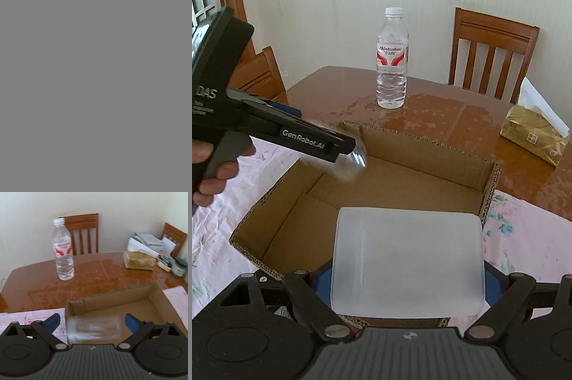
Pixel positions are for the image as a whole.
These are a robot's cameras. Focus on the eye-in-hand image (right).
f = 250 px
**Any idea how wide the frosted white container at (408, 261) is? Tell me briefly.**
3.0 inches or so.

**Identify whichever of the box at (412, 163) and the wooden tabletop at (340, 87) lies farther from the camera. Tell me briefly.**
The wooden tabletop is further.

